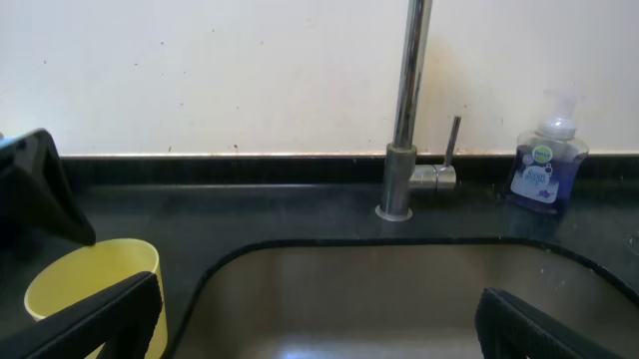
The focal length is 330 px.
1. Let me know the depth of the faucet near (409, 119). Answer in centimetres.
38.1 centimetres
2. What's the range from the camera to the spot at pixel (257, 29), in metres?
0.427 metres
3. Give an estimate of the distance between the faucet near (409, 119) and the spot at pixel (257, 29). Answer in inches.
9.1 inches
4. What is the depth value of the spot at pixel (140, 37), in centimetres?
42.5 centimetres
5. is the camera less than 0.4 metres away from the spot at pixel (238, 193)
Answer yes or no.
No
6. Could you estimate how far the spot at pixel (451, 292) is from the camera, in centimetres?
42.2 centimetres
